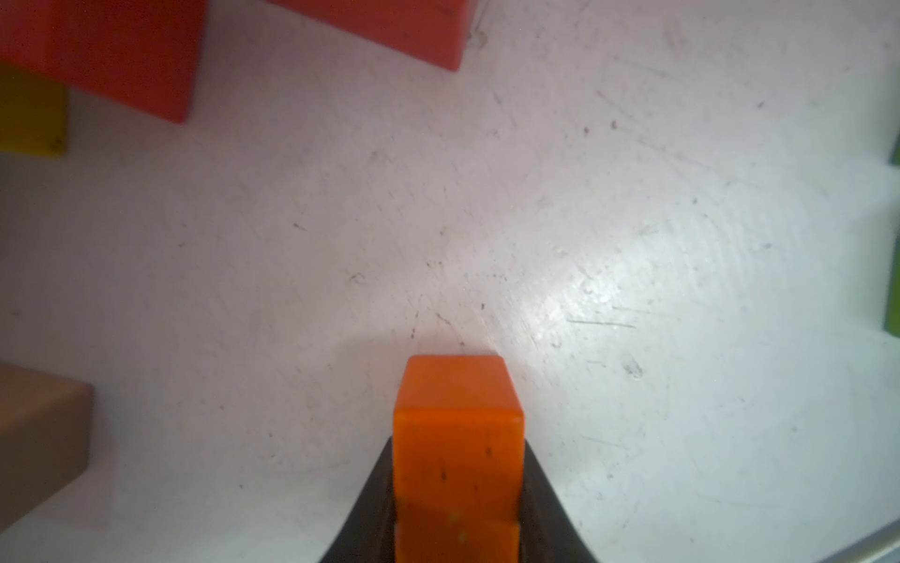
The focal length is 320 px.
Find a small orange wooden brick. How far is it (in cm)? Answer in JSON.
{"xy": [457, 411], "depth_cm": 6.8}
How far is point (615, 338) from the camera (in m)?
0.096
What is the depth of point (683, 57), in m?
0.083
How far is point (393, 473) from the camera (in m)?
0.071
